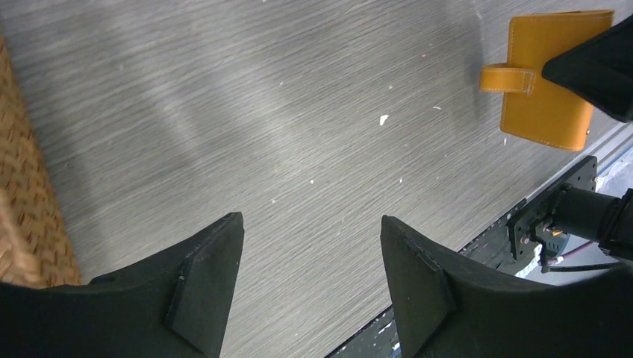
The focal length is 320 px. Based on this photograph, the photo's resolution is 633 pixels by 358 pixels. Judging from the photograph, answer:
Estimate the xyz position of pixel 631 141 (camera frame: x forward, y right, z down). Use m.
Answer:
(0.544, 0.537, -0.065)

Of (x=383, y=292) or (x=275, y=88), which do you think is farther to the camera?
(x=383, y=292)

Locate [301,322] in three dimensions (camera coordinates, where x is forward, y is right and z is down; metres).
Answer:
(0.288, -0.013, 0.128)

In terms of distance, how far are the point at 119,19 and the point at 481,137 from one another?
13.31 inches

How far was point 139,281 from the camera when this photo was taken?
0.07 meters

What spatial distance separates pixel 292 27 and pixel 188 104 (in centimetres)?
8.8

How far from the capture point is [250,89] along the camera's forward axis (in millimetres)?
217

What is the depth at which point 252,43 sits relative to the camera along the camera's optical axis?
210 millimetres

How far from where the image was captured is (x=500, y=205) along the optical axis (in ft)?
1.30

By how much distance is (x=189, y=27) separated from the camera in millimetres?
191

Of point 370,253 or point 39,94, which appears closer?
point 39,94

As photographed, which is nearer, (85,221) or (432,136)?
(85,221)

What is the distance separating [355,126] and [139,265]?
8.16 inches

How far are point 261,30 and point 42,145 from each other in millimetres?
142

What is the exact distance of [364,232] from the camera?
299 mm

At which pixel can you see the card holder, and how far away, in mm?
(549,83), 261 mm

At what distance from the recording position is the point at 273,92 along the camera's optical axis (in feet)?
0.74

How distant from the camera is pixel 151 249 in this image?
0.21 meters
